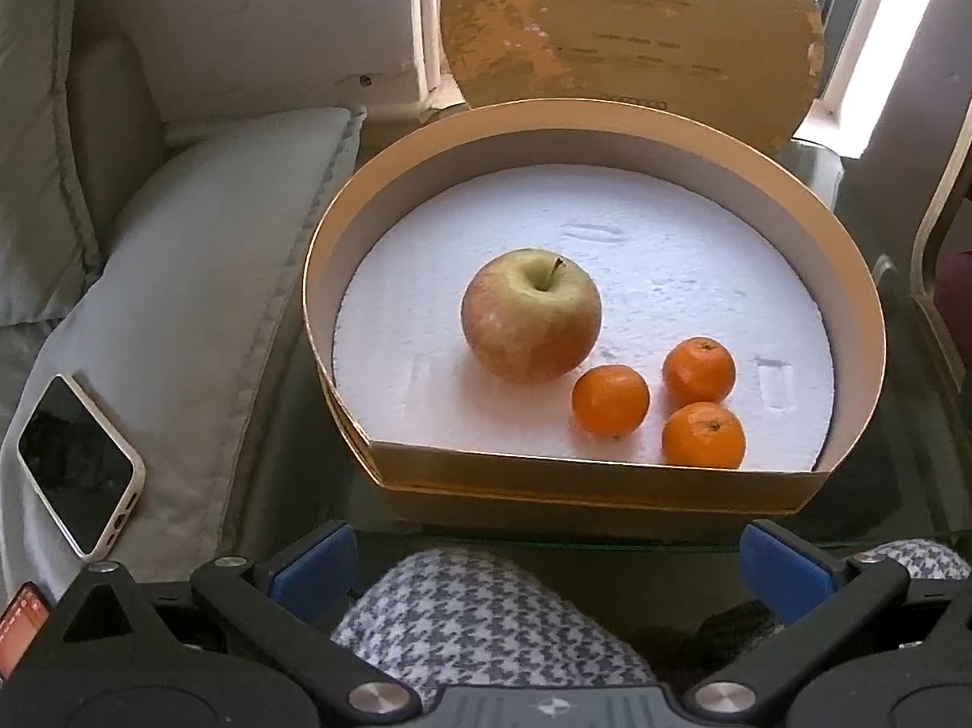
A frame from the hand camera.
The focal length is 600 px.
The yellow-green apple seen at (529, 311) is approximately 8.6 centimetres in width.
The straight-line distance between the gold box seen at (507, 493) and the foam seen at (674, 264) is 24.8 centimetres.
For the yellow-green apple seen at (529, 311) versus the foam seen at (674, 264), the deeper object is the foam.
